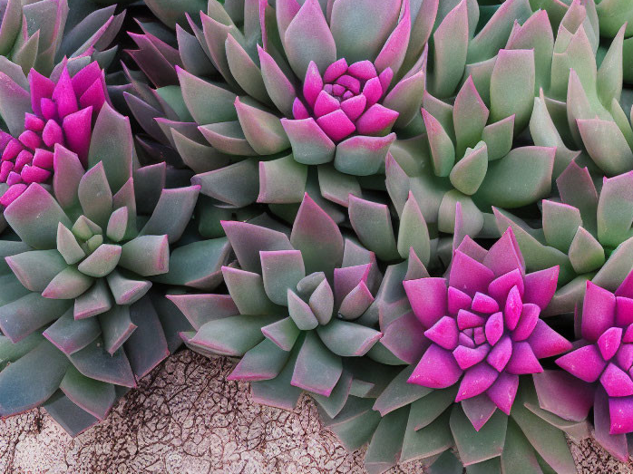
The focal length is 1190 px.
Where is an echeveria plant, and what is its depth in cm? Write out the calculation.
Position in the image: (288, 307)
Endpoints: (254, 396), (330, 218)
Size in pixels = √((330 − 254)² + (396 − 218)²) = 194 px
True size ≈ 9.0 cm
Distance from the camera = focal length × true size ÷ size in pixels = 1190 × 9.0 ÷ 194 = 55.2 cm
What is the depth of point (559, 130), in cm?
59.2
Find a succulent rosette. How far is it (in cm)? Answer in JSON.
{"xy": [308, 62], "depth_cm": 57.5}
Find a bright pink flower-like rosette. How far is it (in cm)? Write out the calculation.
Position in the image: (483, 324)
Endpoints: (472, 424), (509, 228)
Size in pixels = √((509 − 472)² + (424 − 228)²) = 199 px
True size ≈ 8.8 cm
Distance from the camera = focal length × true size ÷ size in pixels = 1190 × 8.8 ÷ 199 = 52.6 cm
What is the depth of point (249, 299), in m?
0.552
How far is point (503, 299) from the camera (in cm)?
52.9
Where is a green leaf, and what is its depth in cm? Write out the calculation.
Position in the image: (316, 237)
Endpoints: (304, 195), (329, 275)
Size in pixels = √((329 − 304)² + (275 − 195)²) = 84 px
True size ≈ 4.0 cm
Distance from the camera = focal length × true size ÷ size in pixels = 1190 × 4.0 ÷ 84 = 56.7 cm
